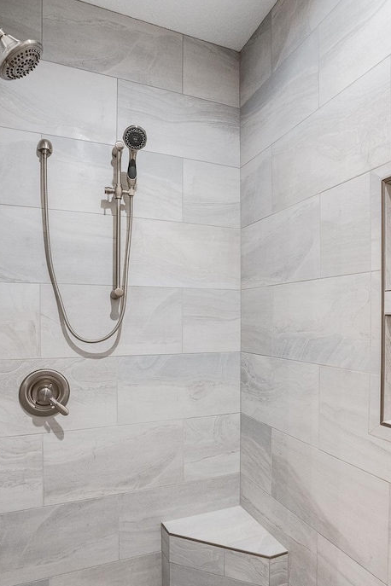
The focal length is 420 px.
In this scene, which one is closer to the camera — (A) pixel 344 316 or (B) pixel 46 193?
(A) pixel 344 316

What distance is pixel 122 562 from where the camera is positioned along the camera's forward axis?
1677mm

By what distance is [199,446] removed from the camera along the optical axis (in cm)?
185

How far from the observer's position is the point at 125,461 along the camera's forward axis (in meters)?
1.72

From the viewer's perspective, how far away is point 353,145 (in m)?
1.31

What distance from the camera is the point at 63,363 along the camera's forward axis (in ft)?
5.42

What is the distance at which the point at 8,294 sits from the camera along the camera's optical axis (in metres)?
1.59

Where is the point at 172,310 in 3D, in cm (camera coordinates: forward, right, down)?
(184, -10, 8)

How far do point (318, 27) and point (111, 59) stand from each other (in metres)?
0.82

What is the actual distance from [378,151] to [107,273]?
1.07 metres

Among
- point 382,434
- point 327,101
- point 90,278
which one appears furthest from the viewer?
point 90,278

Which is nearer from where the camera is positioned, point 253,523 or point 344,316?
point 344,316

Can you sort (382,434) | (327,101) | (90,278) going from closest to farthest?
(382,434)
(327,101)
(90,278)

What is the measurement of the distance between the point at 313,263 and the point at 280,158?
0.49 metres

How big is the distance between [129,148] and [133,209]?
232mm

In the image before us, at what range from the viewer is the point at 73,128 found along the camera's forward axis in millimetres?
1732

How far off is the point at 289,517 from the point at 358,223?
3.55 ft

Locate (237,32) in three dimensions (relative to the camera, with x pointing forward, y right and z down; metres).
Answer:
(1.95, 0.19, -1.13)

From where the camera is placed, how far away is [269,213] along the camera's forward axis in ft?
5.77

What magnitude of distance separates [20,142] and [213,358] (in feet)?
3.78

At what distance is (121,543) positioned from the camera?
169 cm

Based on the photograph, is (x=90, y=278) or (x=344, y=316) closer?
(x=344, y=316)

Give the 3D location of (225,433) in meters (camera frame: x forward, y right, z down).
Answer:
(1.90, 0.14, 0.65)
